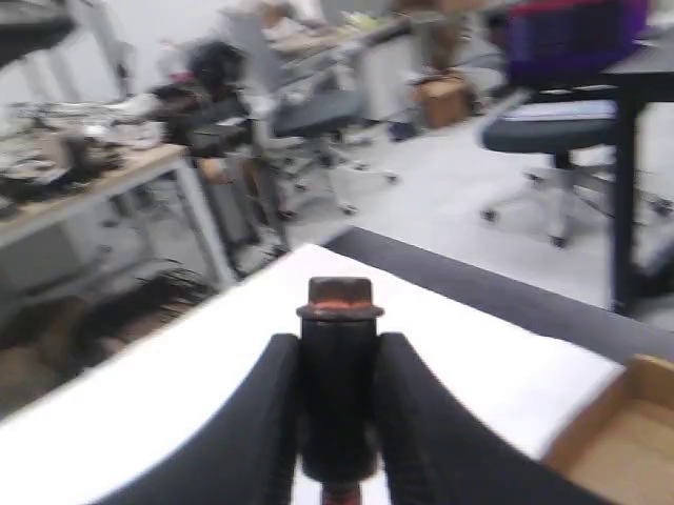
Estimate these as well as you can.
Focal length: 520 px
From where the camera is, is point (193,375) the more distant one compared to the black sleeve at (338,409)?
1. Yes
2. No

1

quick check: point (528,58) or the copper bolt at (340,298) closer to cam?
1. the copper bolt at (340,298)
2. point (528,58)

1

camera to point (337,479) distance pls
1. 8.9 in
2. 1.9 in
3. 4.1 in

3

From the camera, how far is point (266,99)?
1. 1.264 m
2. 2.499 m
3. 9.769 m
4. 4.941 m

2

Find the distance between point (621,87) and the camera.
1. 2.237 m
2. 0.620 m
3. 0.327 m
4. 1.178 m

4

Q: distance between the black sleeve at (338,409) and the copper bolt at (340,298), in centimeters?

2.3 cm

